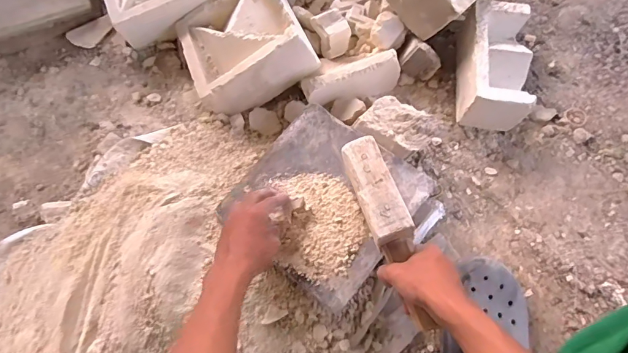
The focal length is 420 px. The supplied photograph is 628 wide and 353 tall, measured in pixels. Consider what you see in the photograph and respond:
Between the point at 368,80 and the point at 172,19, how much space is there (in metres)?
0.38

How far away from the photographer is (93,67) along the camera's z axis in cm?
79.7

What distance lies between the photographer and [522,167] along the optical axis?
0.73 m

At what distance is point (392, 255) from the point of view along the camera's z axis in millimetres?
530

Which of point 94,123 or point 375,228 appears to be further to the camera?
point 94,123

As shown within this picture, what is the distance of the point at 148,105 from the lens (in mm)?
769

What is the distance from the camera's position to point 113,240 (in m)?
0.64

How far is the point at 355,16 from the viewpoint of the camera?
2.587ft

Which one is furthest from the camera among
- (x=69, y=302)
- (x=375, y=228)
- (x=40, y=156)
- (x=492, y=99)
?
(x=40, y=156)

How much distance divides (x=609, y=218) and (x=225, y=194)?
0.63 m

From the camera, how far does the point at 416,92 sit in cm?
79.0

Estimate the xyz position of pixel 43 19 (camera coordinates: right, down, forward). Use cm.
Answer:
(-50.4, -29.3, 78.3)

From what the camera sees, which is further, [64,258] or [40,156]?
[40,156]

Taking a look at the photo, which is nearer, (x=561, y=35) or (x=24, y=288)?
(x=24, y=288)

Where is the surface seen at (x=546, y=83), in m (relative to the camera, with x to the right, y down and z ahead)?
(0.431, -0.172, 0.775)

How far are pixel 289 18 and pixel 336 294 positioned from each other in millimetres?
460

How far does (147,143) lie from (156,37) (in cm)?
21.4

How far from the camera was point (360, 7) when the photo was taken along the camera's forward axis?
0.83m

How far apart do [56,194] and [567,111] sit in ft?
2.96

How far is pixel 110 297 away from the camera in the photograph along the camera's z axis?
59.0 cm

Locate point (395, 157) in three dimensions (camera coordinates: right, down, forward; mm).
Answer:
(126, -30, 651)

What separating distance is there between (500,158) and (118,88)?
2.344 ft

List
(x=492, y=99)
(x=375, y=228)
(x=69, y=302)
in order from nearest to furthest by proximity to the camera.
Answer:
(x=375, y=228), (x=69, y=302), (x=492, y=99)
